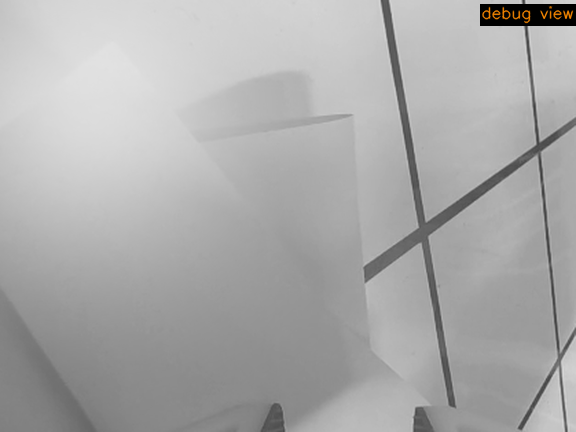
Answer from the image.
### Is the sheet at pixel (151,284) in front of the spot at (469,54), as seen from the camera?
yes

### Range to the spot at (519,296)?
The depth is 0.202 metres.

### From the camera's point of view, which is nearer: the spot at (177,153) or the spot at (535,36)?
The spot at (177,153), by the look of it.

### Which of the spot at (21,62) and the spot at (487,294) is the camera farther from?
The spot at (487,294) is the more distant one.

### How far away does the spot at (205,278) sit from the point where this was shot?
The depth is 0.089 metres.

